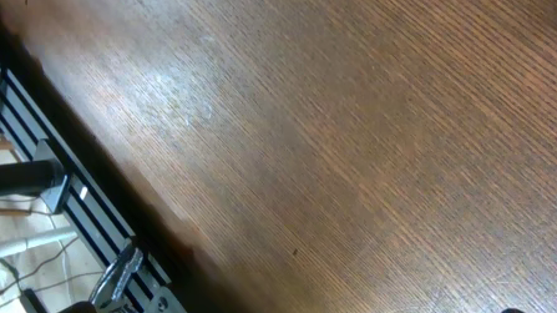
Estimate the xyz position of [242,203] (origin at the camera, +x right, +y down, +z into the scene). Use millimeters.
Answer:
(-24, 32, 276)

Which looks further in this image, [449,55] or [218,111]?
[218,111]

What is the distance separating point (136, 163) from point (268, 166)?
5.08 inches

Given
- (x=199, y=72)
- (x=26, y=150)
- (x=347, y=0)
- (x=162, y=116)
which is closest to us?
(x=347, y=0)

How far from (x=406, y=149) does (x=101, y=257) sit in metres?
0.269

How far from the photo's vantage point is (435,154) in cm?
20.2

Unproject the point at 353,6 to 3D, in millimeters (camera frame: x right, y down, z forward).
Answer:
(40, -80, 219)

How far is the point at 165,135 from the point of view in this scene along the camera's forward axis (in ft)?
1.015

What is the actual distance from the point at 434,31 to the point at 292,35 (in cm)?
8.1

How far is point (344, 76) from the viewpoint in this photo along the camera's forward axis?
225mm

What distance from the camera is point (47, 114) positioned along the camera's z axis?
0.365 m

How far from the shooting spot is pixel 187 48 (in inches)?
11.32

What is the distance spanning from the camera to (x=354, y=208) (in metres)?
0.230

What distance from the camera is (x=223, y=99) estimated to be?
0.275 m

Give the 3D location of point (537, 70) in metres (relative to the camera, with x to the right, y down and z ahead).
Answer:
(0.115, -0.038, 0.174)

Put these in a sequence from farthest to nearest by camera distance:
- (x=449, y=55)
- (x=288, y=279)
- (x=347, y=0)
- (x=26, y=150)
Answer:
(x=26, y=150)
(x=288, y=279)
(x=347, y=0)
(x=449, y=55)

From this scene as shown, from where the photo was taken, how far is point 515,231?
0.606 feet

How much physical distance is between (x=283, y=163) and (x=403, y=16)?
0.354 feet

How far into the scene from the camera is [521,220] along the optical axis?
18.3cm

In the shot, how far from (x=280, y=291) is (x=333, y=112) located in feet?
0.404

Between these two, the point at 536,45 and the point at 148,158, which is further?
the point at 148,158

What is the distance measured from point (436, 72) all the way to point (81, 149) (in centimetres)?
29.0
